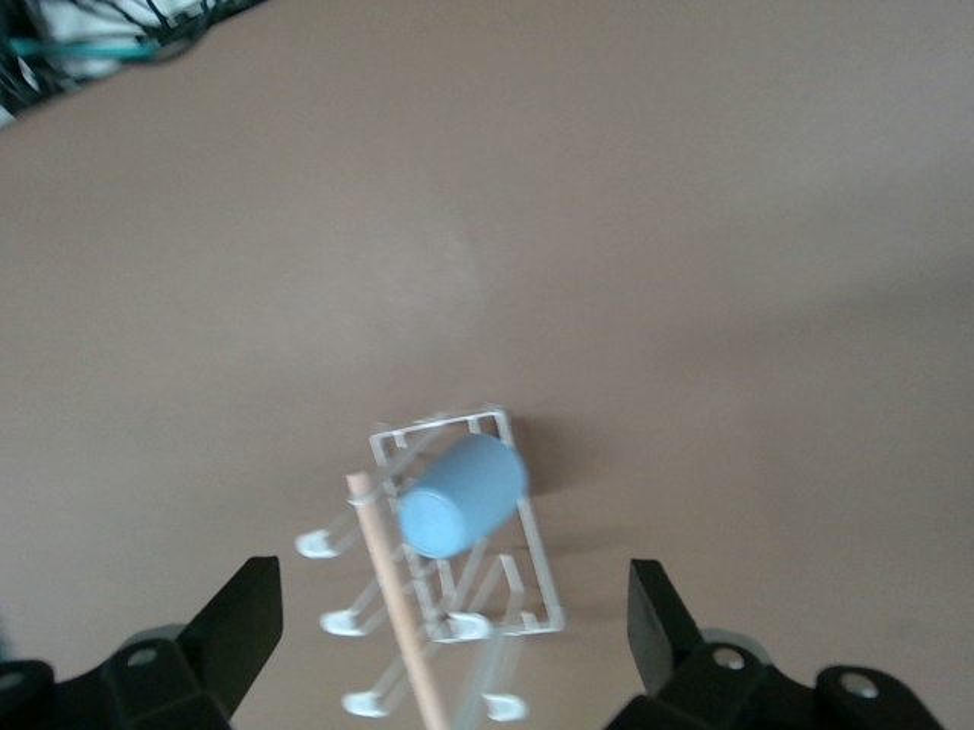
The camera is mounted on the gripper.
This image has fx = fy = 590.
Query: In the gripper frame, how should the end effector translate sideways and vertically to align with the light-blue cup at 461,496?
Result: Left by 11 mm, down by 47 mm.
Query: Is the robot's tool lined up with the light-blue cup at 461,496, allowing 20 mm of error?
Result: No.
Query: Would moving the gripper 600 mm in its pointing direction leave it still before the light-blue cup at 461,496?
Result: No.
